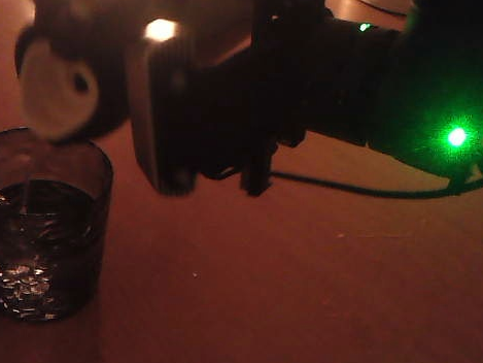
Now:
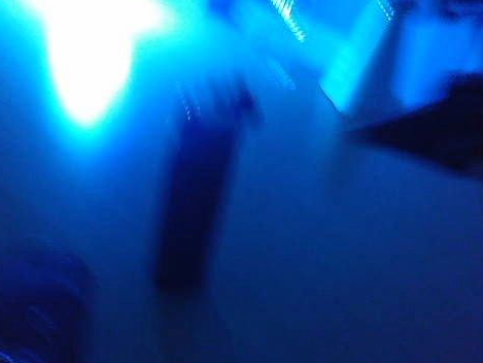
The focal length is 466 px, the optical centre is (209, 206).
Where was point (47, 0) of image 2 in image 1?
out of view
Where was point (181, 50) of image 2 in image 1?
out of view
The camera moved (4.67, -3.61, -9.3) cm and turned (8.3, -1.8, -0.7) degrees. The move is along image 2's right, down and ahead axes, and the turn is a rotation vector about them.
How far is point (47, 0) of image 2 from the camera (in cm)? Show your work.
Same point in image 1: out of view, so can't triangulate
Depth ~ 121.9 cm
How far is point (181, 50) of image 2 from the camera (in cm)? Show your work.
Same point in image 1: out of view, so can't triangulate
Depth ~ 115.2 cm
